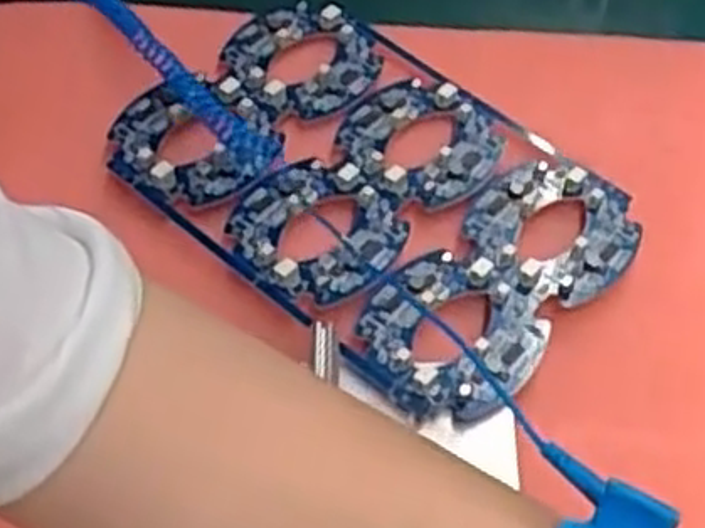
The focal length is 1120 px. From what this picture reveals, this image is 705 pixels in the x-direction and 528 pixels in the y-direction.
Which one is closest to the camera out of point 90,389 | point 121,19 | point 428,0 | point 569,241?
point 90,389

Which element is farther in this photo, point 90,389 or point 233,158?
point 233,158

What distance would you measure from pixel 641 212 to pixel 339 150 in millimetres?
130

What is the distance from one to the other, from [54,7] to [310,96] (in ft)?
0.443

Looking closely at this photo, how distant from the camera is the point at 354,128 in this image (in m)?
0.485

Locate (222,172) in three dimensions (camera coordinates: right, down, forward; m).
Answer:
(-0.054, -0.038, 0.467)

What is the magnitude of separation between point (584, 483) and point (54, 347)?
5.26 inches

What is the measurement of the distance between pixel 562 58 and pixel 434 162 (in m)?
0.097

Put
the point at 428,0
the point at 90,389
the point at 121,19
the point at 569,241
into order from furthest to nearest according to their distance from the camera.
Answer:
the point at 428,0 → the point at 121,19 → the point at 569,241 → the point at 90,389

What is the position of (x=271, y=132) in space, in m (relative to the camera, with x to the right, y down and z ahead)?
(-0.035, -0.057, 0.482)

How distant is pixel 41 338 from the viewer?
0.235m

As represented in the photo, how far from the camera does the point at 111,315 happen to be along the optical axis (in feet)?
0.802

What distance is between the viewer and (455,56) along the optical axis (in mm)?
520

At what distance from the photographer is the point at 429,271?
0.440 m

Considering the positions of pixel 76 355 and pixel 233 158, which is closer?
pixel 76 355

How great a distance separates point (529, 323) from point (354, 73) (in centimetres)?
14.9

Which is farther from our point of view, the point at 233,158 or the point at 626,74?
the point at 626,74

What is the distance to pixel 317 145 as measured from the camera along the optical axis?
1.574 ft

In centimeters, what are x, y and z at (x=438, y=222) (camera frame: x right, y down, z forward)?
(3.5, -1.7, 45.9)

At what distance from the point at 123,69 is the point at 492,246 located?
0.631 feet

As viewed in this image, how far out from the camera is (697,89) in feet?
1.667

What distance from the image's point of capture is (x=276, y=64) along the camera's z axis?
19.68 inches

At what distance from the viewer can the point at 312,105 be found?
0.492 meters
